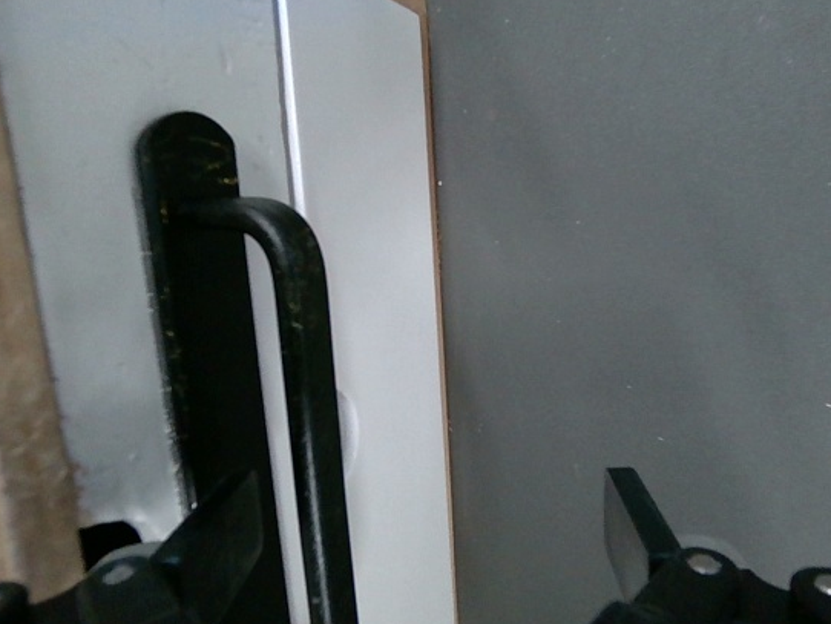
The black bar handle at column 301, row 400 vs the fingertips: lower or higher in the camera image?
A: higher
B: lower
A
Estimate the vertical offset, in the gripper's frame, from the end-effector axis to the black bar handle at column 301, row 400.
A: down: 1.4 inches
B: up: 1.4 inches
B
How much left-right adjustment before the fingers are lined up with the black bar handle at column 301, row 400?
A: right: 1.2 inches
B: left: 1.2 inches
B
